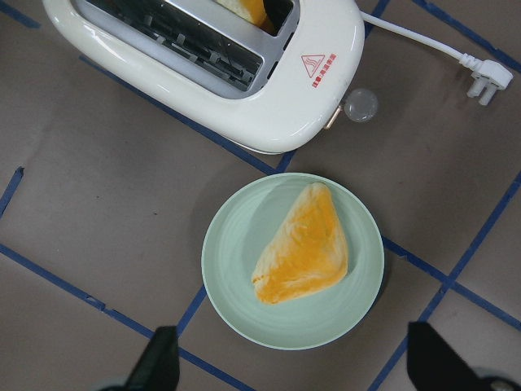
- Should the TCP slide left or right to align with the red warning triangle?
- right
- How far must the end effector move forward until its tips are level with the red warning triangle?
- 10.7 centimetres
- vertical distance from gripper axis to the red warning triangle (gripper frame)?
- 14.0 centimetres up
